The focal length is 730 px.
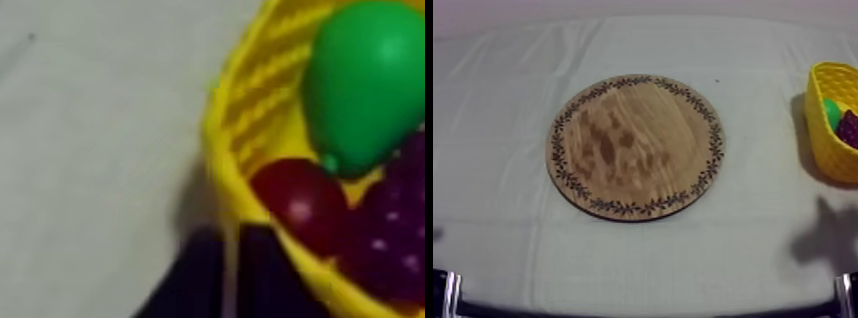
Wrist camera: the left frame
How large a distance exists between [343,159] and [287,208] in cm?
4.7

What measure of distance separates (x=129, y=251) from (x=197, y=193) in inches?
1.59

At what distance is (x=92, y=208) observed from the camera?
31.0cm

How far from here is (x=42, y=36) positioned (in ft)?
1.134

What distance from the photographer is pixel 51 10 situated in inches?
13.92

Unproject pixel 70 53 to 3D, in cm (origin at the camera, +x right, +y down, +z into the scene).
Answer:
(-6.9, -5.0, 34.4)

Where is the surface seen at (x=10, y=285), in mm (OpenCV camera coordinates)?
(-83, 53, 289)

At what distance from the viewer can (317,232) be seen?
0.283m

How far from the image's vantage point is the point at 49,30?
1.141 ft

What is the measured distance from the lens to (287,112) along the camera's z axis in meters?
0.325

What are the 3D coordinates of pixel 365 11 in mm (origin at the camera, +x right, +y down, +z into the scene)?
(67, -64, 311)

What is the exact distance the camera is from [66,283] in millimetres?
294

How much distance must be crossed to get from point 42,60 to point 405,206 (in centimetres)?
18.0

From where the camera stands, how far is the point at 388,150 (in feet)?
1.021

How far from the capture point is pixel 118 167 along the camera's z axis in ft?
1.052
